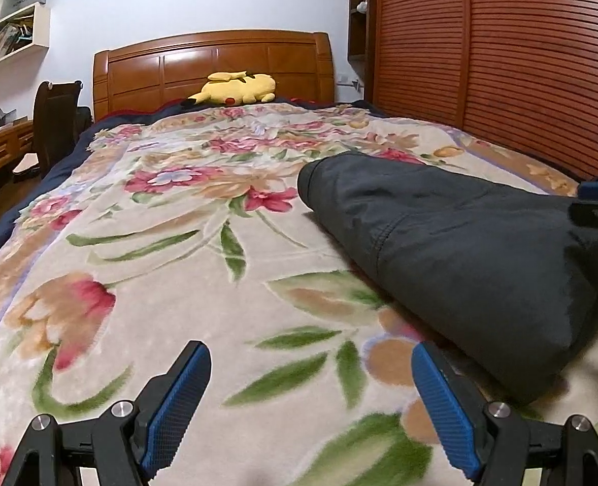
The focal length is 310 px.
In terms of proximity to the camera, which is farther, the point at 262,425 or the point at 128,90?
the point at 128,90

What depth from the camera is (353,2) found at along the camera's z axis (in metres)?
1.550

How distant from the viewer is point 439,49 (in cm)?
99.5

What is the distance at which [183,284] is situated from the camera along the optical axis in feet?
0.937

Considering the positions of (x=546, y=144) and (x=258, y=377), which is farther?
(x=546, y=144)

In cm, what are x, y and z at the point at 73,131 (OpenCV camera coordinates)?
(-99.1, -51.1, 106.1)

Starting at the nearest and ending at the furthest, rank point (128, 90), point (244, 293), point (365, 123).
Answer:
point (244, 293) < point (365, 123) < point (128, 90)

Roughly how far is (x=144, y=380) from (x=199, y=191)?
0.378 meters

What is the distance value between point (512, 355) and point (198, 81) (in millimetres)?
1762

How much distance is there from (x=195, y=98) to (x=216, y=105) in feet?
0.351

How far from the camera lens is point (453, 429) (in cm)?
6.9

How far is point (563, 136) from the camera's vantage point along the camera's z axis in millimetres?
616

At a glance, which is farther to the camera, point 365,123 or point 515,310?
point 365,123

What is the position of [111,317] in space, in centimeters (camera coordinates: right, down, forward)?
(-16.8, 6.2, 23.9)

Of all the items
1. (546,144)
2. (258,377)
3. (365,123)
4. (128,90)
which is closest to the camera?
(258,377)

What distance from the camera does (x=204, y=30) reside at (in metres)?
1.444

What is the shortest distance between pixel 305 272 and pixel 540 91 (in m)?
0.923

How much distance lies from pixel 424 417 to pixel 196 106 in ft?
4.922

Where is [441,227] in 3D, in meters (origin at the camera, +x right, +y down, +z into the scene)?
(0.110, -0.014, 0.226)

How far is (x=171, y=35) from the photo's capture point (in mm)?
1393

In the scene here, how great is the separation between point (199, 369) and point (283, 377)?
108mm

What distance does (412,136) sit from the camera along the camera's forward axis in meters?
0.833

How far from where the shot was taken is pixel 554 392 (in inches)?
6.25
